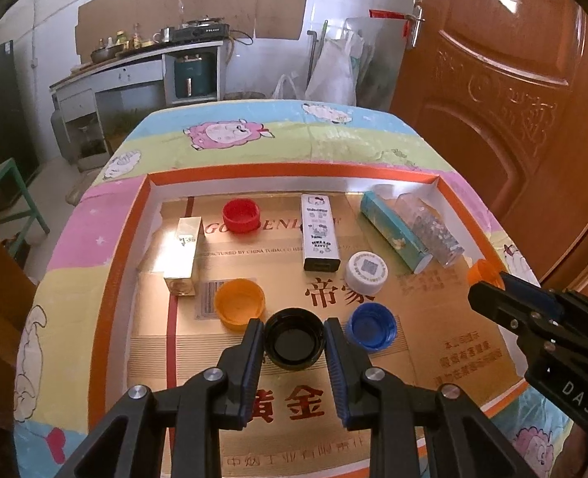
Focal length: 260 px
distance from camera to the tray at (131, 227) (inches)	6.4
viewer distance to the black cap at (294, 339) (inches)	4.7
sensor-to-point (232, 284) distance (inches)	5.9
